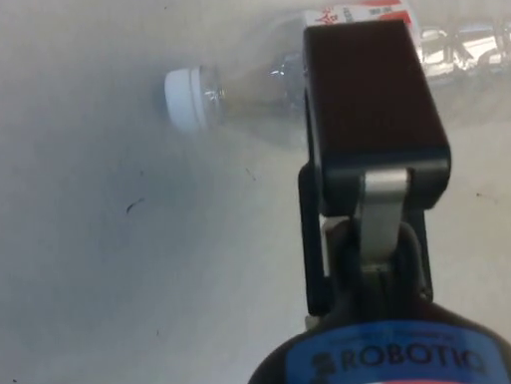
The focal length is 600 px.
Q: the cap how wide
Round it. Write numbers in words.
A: two centimetres
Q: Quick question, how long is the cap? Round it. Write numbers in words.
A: three centimetres
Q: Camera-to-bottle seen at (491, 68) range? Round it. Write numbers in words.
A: twenty-eight centimetres
